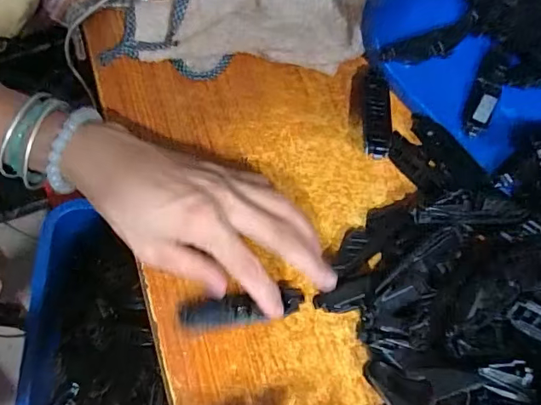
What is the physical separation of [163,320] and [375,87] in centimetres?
23.7

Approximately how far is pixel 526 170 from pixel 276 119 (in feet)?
0.589

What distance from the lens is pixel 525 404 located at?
28.5cm

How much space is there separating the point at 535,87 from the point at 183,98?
0.886 ft

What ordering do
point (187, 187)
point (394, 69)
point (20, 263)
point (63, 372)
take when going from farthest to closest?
point (20, 263) > point (63, 372) > point (394, 69) > point (187, 187)

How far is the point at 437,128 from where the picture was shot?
1.236ft

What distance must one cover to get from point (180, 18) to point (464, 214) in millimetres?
239

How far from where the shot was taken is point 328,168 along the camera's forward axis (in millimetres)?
362

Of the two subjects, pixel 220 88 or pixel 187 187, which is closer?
pixel 187 187

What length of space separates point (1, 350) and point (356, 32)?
774 millimetres

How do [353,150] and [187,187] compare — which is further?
[353,150]

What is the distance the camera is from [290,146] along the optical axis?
363 mm

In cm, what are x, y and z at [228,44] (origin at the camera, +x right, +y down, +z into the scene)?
(-3.3, -12.1, 36.4)

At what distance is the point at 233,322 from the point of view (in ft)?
1.013

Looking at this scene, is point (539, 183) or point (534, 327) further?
point (539, 183)

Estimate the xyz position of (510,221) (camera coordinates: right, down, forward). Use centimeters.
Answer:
(15.5, 1.2, 33.0)

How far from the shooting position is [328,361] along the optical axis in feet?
1.025

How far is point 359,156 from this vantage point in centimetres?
36.9

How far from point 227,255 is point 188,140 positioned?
0.114m

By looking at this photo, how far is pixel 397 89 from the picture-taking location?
386mm

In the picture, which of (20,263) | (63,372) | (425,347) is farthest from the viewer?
(20,263)

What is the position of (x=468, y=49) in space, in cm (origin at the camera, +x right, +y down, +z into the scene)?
(15.3, -12.0, 38.8)

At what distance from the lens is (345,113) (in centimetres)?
38.1
